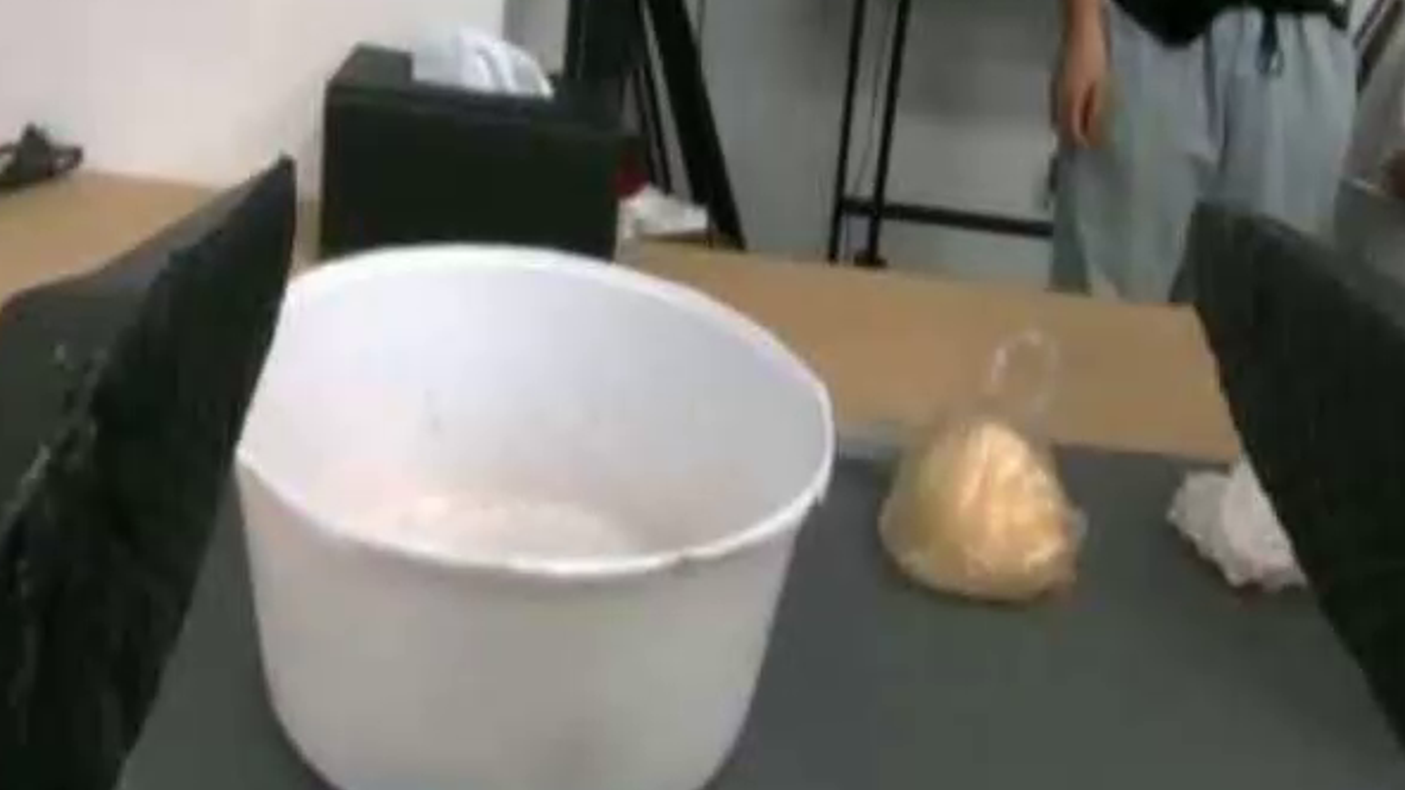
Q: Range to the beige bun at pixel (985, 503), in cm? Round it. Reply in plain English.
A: The depth of the beige bun at pixel (985, 503) is 53 cm.
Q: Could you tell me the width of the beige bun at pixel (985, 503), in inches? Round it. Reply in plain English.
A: Measured across, the beige bun at pixel (985, 503) comes to 3 in.
